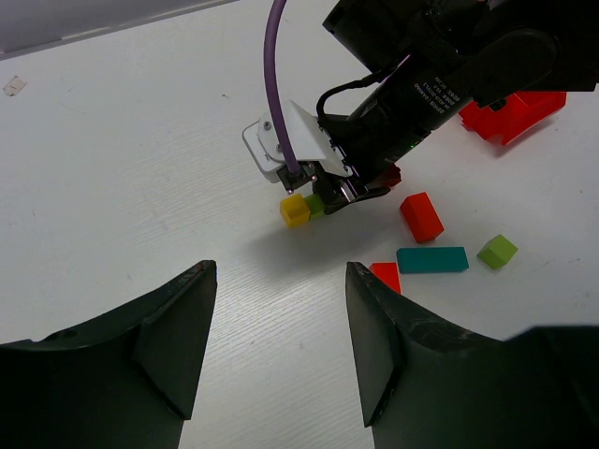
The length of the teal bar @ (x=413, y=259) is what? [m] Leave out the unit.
0.078
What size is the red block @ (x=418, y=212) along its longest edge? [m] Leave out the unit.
0.053
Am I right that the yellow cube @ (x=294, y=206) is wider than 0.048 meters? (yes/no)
No.
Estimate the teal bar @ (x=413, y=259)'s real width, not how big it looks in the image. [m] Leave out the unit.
0.028
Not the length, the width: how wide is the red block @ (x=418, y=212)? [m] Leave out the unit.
0.031
